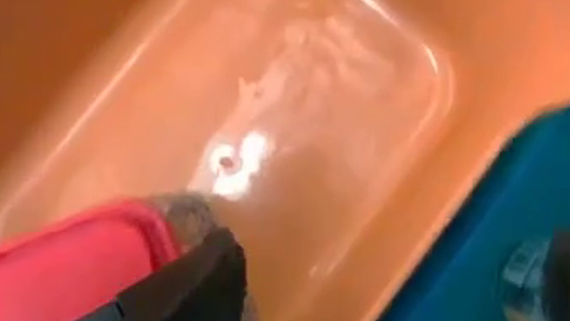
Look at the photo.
Operator: With respect to the camera, is the pink-red cube at 69,276 moved farther or closer when it's brought to the orange tray at 506,7?
1: farther
2: closer
Robot: 1
Operator: From the camera's view, to reach the pink-red cube at 69,276, which way must the orange tray at 506,7 travel horizontally?
1: left
2: right
Robot: 1
Operator: The pink-red cube at 69,276 doesn't move. Which direction in the frame, up or down, does the orange tray at 506,7 have to travel to reach it?
1: up
2: down
Robot: 2
